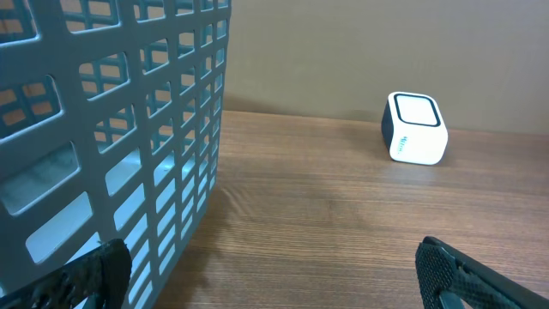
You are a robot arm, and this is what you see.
Looking down from my wrist, is the white barcode scanner off to my left?
(A) No (B) Yes
=> (A) No
Distance from the jaw tips to the white barcode scanner along the approach axis?
(A) 53.7 centimetres (B) 35.8 centimetres (C) 80.6 centimetres
=> (B) 35.8 centimetres
